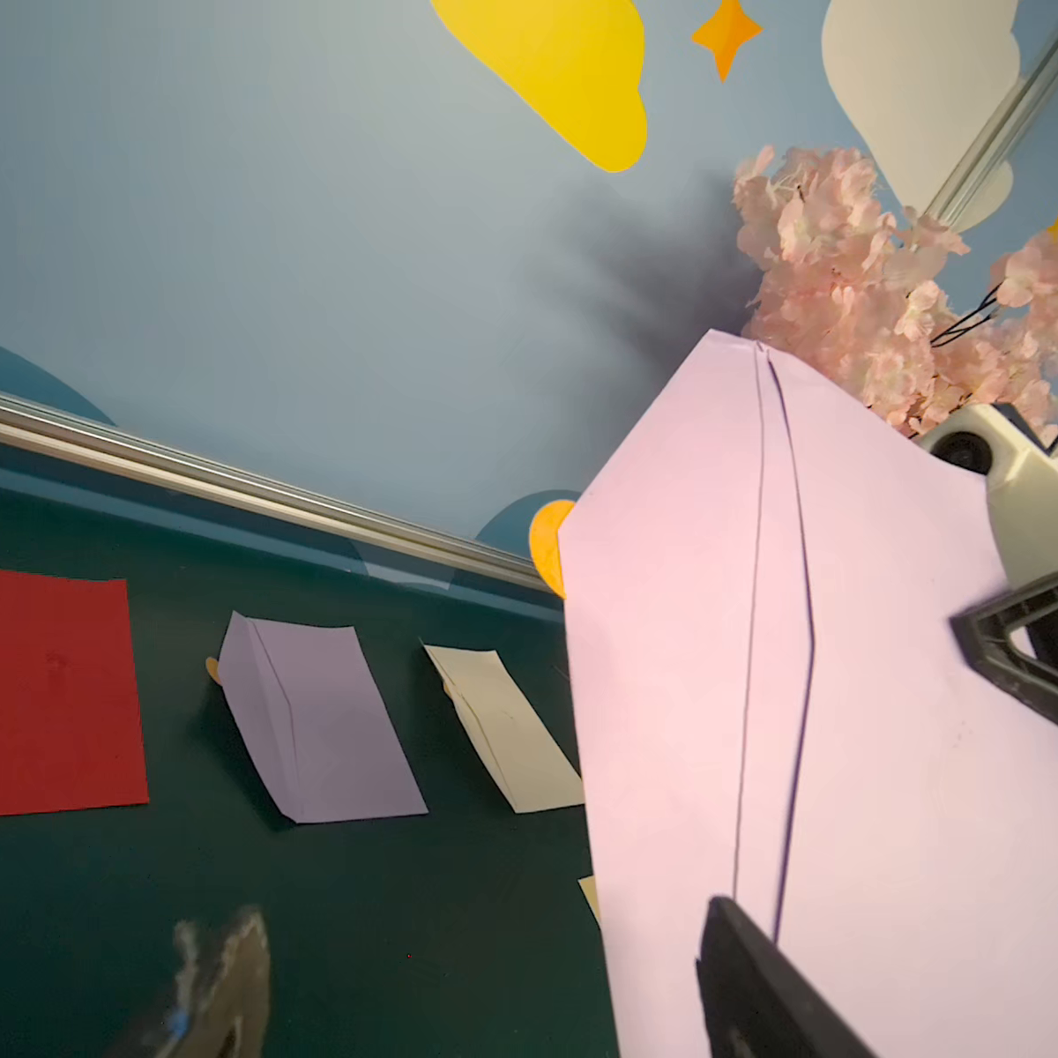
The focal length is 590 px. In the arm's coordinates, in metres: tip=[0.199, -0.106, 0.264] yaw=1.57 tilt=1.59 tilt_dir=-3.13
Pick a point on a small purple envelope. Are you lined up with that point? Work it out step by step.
Small purple envelope: at (317, 725)
Where the gripper would land if lowered straight down: below the image
Gap right in the image ~ -0.017 m
Gap up in the image ~ 0.312 m
Image right, in the arm's axes = (cos(yaw), sin(yaw)) = (cos(1.57), sin(1.57)) = (0.001, 1.000)
Image up, in the arm's axes = (-sin(yaw), cos(yaw)) = (-1.000, 0.001)
Move = gap right * image right + gap up * image up = -0.017 * (0.001, 1.000) + 0.312 * (-1.000, 0.001) = (-0.312, -0.017) m
Target = tip + move = (0.199, -0.106) + (-0.312, -0.017) = (-0.113, -0.123) m
Distance to move = sqrt((-0.312)**2 + (-0.017)**2) = 0.312 m
Lined up (within 0.02 m)? 0.312 >= 0.02, so no
